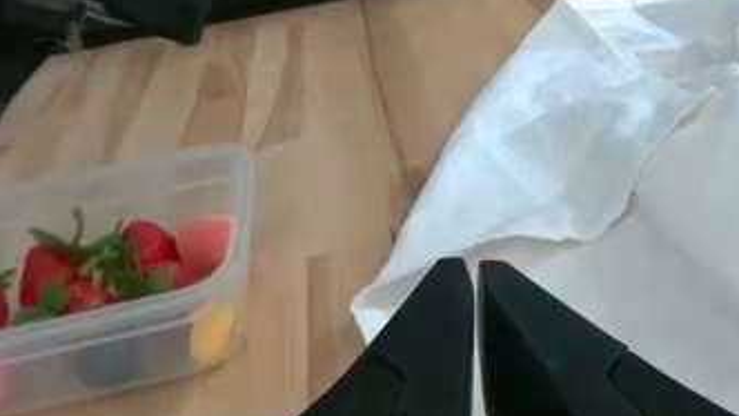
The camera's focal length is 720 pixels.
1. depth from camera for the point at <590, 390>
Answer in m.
0.068 m.
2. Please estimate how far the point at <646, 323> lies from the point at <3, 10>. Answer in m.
0.271 m.
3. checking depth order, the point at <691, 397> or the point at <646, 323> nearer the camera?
The point at <691, 397>.
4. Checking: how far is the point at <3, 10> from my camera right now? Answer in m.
0.274 m.
